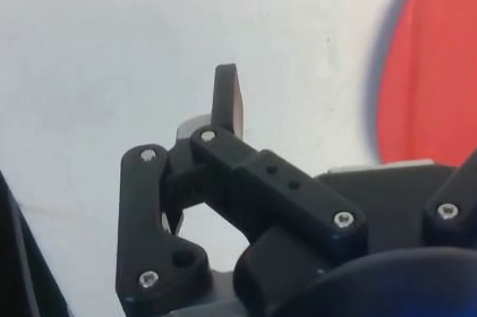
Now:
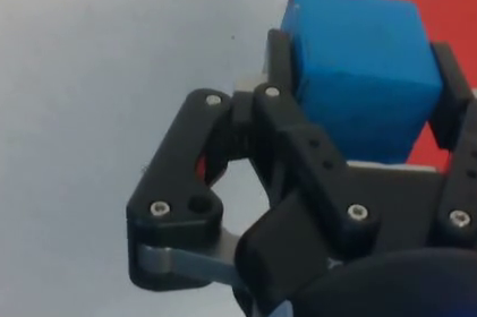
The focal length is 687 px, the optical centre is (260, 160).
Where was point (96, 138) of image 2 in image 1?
[205, 107]
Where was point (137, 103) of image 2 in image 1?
[242, 83]
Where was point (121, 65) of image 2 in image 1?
[235, 55]
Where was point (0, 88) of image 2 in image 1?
[135, 68]
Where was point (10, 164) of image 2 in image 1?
[132, 123]
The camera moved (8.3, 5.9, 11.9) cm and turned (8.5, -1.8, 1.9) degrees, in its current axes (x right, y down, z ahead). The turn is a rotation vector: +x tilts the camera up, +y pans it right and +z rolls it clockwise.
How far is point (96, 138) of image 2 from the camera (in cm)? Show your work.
Same point in image 1: (205, 107)
Lens distortion: small
With the camera's turn undone = (205, 107) rotated by (-8.5, 1.8, -1.9) degrees = (227, 211)
Parallax in x = 227 − 96 = 131 px
Pixels from centre = 227 − 260 = -33 px
Depth = (focal length × move right − pixels from centre × move ahead) ÷ parallax = (687 × 8.3 − (-33) × 11.9) ÷ 131 = (5702.1 − (-392.7)) ÷ 131 = 6094.8 ÷ 131 = 46.5 cm
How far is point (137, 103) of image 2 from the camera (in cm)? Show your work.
Same point in image 1: (242, 83)
Lens distortion: small
With the camera's turn undone = (242, 83) rotated by (-8.5, 1.8, -1.9) degrees = (263, 186)
Parallax in x = 263 − 137 = 126 px
Pixels from centre = 263 − 260 = 3 px
Depth = (focal length × move right − pixels from centre × move ahead) ÷ parallax = (687 × 8.3 − 3 × 11.9) ÷ 126 = (5702.1 − 35.7) ÷ 126 = 5666.4 ÷ 126 = 45.0 cm
